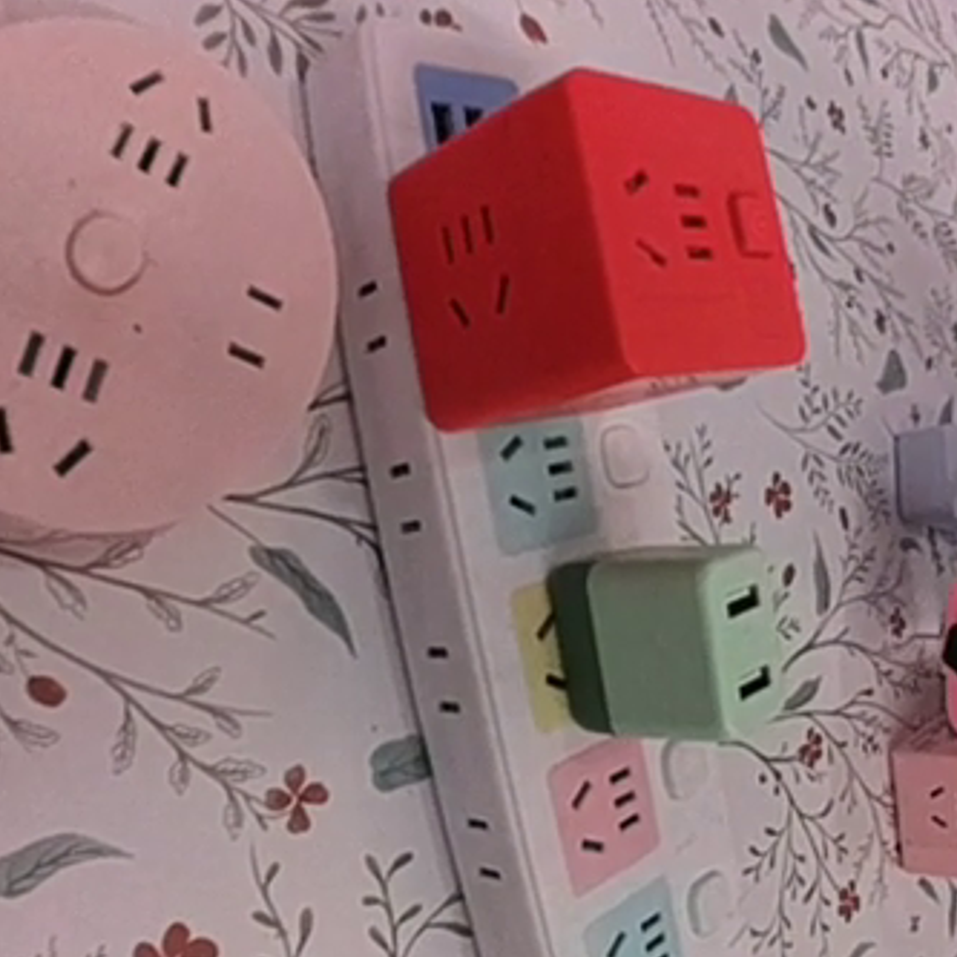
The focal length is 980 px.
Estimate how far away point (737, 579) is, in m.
0.204
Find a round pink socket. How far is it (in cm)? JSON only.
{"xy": [87, 268], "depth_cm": 14.7}
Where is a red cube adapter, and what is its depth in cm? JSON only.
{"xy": [590, 245], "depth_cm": 16.2}
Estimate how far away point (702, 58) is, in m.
0.338
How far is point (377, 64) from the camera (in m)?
0.196
